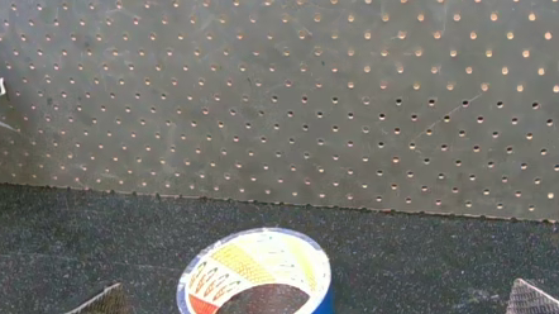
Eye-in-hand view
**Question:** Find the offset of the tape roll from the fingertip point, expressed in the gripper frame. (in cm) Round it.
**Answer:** 5 centimetres to the left, then 15 centimetres down, then 15 centimetres forward

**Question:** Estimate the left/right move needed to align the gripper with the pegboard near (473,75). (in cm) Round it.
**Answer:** 11 centimetres to the right

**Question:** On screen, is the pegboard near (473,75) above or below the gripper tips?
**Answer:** above

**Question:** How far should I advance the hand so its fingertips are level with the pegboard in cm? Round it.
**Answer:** 23 centimetres

